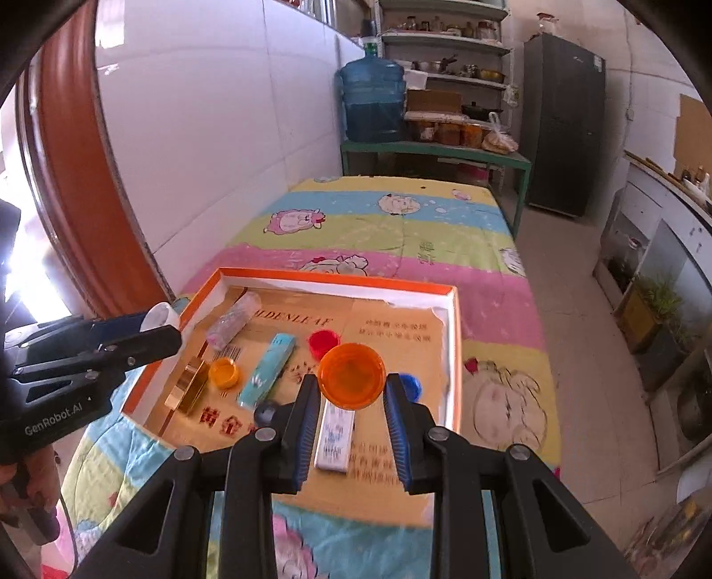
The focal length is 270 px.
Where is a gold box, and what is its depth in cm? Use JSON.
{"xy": [189, 385], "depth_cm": 22.5}
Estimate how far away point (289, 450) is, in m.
0.075
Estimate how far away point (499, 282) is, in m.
0.331
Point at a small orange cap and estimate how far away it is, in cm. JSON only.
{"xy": [224, 373], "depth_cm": 24.4}
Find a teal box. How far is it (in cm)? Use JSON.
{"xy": [267, 372], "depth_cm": 23.7}
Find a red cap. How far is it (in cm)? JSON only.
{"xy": [324, 342], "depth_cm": 25.9}
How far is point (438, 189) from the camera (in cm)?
57.7
